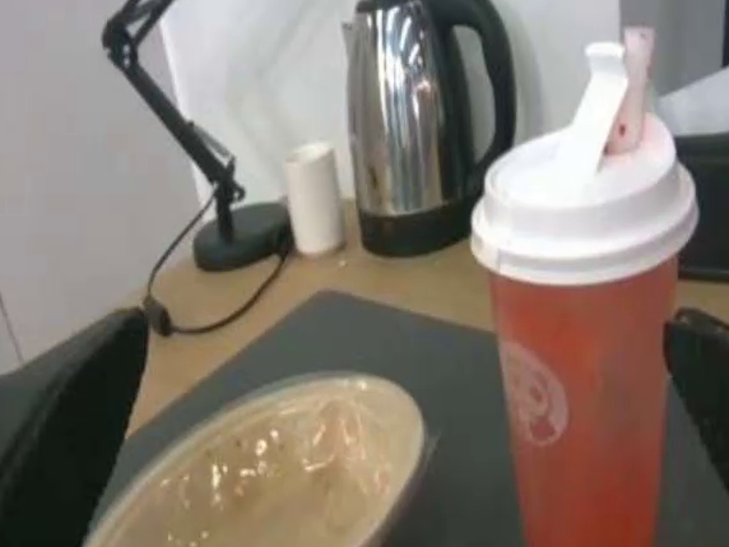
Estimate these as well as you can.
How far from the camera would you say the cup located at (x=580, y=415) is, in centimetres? 25.2 centimetres
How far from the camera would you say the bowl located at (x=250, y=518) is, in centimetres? 39.6 centimetres
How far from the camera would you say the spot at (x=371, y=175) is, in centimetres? 75.6 centimetres
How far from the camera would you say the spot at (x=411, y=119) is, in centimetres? 71.9 centimetres
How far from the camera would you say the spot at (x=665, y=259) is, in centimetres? 22.8 centimetres
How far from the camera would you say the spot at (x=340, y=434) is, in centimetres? 40.9 centimetres
